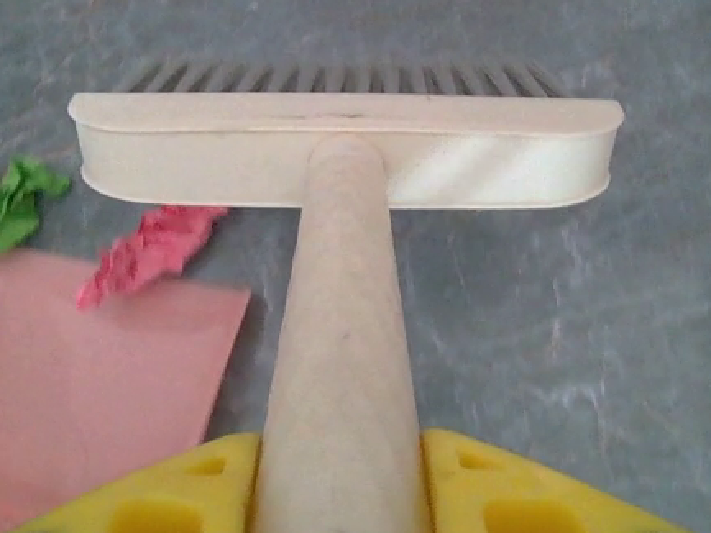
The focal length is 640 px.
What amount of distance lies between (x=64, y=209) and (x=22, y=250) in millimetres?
30

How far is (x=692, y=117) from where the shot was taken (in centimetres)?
30.8

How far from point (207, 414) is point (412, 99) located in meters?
0.190

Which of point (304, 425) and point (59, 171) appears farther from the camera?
point (59, 171)

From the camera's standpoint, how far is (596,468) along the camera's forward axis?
11.21 inches

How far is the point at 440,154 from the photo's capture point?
0.560 feet

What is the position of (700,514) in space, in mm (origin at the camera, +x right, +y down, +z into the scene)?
(145, 104, 277)

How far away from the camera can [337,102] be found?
0.579ft

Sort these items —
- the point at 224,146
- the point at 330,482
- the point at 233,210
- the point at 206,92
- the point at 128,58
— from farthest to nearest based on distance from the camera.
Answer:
the point at 128,58, the point at 233,210, the point at 206,92, the point at 224,146, the point at 330,482

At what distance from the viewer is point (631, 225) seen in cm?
30.2

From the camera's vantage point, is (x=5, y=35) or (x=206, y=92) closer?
(x=206, y=92)

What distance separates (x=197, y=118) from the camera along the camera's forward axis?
170 mm

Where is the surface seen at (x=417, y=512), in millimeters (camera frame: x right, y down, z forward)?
(7, 29, 78)

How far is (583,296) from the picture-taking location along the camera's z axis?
11.76 inches

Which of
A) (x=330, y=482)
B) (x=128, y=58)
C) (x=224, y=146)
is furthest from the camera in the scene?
(x=128, y=58)

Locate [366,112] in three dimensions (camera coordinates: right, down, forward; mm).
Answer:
(3, -42, 173)

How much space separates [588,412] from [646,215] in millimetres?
96

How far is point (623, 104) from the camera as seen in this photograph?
313 millimetres

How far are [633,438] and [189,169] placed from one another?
225 millimetres

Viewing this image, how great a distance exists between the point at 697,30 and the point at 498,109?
8.15 inches

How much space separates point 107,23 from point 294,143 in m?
0.248

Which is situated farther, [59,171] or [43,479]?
[59,171]

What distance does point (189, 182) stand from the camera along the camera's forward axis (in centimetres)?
17.5
